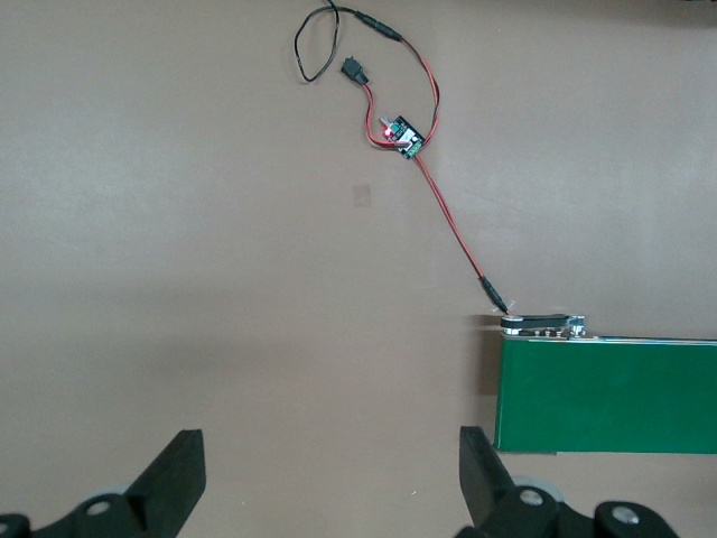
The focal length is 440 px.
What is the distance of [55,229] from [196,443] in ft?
1.884

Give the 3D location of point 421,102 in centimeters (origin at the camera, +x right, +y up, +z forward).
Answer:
(8.0, 22.9, 57.9)

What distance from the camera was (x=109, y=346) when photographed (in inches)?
23.56

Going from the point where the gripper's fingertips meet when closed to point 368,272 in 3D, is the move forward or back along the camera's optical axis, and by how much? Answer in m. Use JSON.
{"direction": "forward", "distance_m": 0.438}

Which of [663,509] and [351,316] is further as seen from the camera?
[663,509]

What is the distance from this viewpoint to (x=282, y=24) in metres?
0.562

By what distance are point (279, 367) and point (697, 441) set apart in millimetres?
567

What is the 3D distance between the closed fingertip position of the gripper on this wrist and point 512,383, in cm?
45.0

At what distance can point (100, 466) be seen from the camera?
24.21 inches

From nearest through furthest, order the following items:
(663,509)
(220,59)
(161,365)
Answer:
(220,59) < (161,365) < (663,509)

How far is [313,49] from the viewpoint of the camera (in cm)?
56.7

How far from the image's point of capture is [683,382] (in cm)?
56.1

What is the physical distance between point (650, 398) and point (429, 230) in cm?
36.2

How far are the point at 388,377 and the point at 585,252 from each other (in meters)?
0.330

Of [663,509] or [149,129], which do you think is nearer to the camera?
[149,129]

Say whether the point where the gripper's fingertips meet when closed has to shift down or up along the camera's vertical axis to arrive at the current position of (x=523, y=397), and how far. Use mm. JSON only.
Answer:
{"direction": "down", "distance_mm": 97}

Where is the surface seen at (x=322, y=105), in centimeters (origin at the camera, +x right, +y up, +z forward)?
(-5.3, 22.3, 57.5)

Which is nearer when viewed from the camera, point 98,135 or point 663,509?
point 98,135

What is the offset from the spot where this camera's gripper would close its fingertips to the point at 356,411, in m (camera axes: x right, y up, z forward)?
(0.003, -0.135, 0.458)

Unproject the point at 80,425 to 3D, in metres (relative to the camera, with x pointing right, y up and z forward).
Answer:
(-0.399, -0.214, 0.608)

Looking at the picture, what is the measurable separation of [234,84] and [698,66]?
24.67 inches

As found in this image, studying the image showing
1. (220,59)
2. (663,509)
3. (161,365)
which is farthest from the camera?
(663,509)

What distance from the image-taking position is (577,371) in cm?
55.6

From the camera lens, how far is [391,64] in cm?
57.2

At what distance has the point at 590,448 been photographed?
56.4 centimetres

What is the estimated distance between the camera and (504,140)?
0.589 metres

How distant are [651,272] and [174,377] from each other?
2.275 feet
